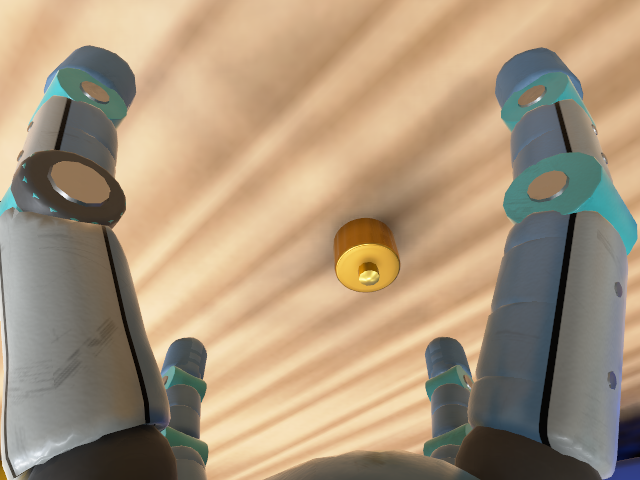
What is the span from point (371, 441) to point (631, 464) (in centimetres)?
14.9

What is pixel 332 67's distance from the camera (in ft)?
0.407

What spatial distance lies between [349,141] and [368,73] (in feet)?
0.078

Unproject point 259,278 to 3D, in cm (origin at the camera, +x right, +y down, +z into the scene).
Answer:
(-2.8, 1.8, 17.7)

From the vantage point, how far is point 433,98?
13.0cm

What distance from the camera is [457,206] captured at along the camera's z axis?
15.5cm

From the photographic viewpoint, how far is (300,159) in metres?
0.143

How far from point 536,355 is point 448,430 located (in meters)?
0.082

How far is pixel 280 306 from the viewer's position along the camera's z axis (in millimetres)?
188

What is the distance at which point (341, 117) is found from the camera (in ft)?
0.438

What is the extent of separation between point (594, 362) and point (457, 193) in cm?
11.4

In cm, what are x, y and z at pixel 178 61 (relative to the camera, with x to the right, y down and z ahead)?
(-4.6, -5.7, 12.3)

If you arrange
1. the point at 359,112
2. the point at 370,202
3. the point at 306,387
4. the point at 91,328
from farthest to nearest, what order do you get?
1. the point at 306,387
2. the point at 370,202
3. the point at 359,112
4. the point at 91,328

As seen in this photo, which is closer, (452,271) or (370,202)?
(370,202)

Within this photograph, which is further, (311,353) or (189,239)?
(311,353)

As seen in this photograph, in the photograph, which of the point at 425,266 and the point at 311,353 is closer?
the point at 425,266

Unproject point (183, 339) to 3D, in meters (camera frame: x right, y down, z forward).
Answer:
(-0.054, 0.039, 0.151)

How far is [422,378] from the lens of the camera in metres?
0.223

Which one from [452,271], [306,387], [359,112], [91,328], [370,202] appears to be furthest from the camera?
[306,387]

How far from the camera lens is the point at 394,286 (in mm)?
180

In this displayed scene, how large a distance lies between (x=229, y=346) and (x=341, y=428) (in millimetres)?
106

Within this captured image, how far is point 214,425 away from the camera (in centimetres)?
25.3
